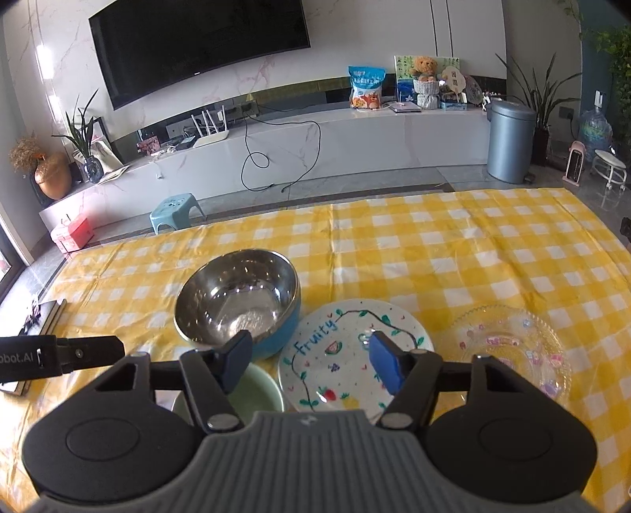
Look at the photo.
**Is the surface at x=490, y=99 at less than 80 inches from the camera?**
yes

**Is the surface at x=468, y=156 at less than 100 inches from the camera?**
yes

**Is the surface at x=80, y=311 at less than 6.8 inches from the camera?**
no

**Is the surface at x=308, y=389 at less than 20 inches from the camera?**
yes

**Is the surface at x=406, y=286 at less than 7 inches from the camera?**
no

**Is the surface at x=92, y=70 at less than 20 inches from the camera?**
no

